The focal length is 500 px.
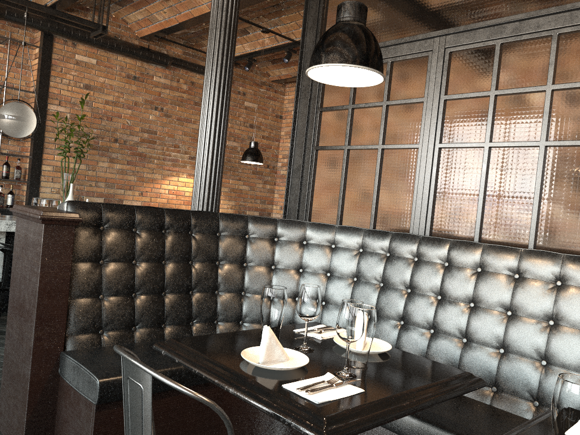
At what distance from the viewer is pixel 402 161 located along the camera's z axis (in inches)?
132

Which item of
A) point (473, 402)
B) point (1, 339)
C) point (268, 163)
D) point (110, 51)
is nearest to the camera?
point (473, 402)

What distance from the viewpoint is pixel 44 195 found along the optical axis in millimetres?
6561

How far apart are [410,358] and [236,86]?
7254 mm

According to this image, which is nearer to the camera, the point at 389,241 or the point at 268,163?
the point at 389,241

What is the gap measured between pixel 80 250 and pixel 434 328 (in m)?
1.81

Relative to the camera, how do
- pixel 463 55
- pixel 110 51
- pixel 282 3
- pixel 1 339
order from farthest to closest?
pixel 110 51
pixel 282 3
pixel 1 339
pixel 463 55

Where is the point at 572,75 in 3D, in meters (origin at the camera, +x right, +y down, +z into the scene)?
(1.48, -0.74, 2.62)

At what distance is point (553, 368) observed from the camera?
2.11m

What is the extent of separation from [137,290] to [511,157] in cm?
219

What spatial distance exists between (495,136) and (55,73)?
5.74 metres

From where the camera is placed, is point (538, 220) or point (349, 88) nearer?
point (538, 220)

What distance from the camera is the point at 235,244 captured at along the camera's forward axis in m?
3.06

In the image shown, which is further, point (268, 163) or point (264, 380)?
point (268, 163)

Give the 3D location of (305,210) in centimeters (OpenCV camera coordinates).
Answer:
(12, -6, 396)

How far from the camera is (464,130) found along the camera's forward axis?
3049 mm

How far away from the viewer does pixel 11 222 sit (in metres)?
4.56

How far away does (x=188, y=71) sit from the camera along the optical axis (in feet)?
25.7

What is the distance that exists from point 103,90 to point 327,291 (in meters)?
5.35

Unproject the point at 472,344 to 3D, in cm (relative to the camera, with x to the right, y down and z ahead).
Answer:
(86, 60, 238)

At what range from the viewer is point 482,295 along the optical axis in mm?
2394

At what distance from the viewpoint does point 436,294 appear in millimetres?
2576

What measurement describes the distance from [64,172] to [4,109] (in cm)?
184
